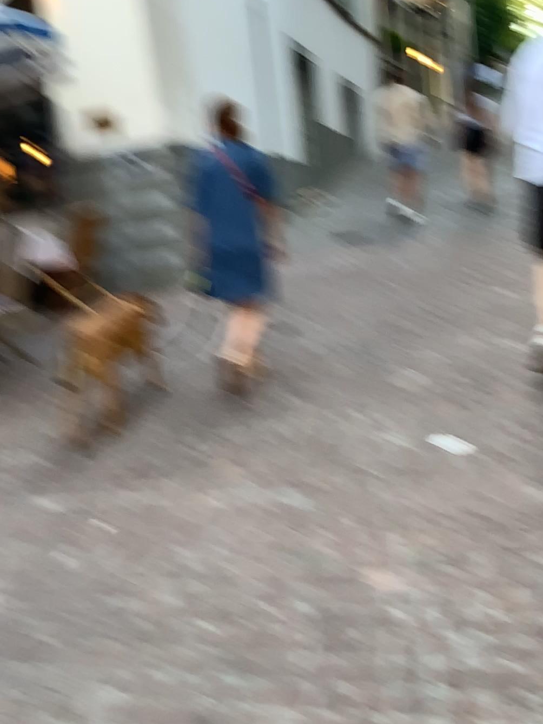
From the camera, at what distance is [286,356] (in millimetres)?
4639

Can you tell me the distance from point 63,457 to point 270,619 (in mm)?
1648

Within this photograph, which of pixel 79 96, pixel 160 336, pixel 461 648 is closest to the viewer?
pixel 461 648

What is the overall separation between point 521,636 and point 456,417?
1625mm

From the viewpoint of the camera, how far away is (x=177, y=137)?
15.8ft

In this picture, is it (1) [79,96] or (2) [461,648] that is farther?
(1) [79,96]

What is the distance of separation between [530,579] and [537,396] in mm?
1530

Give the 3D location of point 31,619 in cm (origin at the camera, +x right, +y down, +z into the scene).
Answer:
(-74, 79, 264)

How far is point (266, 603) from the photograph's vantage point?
260 centimetres

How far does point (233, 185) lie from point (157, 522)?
204 centimetres

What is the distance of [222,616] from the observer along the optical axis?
2566 millimetres

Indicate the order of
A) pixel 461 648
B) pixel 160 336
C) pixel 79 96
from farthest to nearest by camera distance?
1. pixel 160 336
2. pixel 79 96
3. pixel 461 648

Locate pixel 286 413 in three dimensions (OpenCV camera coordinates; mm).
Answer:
(70, 240, 4086)

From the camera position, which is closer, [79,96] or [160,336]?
[79,96]

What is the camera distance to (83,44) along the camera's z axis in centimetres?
434

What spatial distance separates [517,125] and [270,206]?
4.55 ft

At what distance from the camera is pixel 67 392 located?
13.4 ft

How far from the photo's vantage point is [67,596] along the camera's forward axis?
9.06 ft

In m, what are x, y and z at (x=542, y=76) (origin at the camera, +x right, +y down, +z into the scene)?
(1.19, -1.26, 3.84)

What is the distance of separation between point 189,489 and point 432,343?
168cm

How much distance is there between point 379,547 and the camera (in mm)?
2864

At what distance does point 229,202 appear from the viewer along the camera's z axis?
450 centimetres
